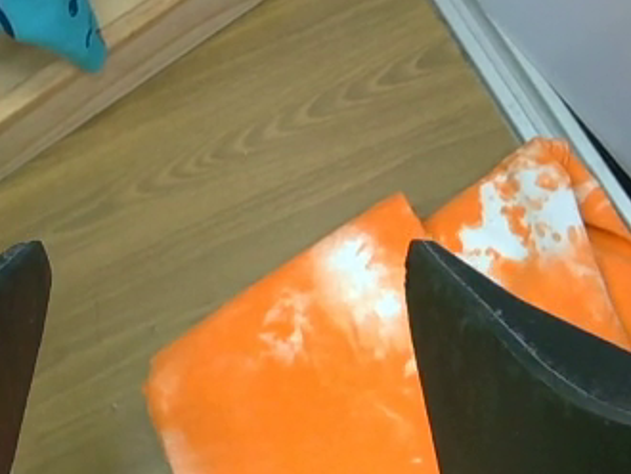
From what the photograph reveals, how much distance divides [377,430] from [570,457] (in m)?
0.32

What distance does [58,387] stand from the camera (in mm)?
429

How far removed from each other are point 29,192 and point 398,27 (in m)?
0.27

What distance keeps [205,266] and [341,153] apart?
0.357ft

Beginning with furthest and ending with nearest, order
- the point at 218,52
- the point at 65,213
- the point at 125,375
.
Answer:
the point at 218,52 > the point at 65,213 > the point at 125,375

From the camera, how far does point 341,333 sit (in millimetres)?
394

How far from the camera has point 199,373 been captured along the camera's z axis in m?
0.39

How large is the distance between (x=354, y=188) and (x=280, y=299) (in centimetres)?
9.5

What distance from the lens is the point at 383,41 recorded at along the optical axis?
0.49m

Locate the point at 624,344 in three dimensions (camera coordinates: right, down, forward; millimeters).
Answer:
(146, 50, 374)

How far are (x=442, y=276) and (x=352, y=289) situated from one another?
275mm

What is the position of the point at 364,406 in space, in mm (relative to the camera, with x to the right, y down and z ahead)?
(23, 83, 386)

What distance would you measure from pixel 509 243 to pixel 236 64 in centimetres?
21.3

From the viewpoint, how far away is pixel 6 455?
0.414 feet

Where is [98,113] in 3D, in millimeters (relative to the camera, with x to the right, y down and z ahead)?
(-145, -82, 487)

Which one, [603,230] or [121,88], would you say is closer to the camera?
[603,230]

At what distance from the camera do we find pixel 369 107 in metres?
0.48

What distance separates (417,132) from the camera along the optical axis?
18.51 inches

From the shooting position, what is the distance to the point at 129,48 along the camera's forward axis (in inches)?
17.97

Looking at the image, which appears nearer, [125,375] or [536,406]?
[536,406]

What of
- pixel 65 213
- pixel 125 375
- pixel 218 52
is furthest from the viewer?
pixel 218 52

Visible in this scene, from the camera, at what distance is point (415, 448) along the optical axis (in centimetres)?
38.1

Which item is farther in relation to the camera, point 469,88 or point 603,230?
point 469,88
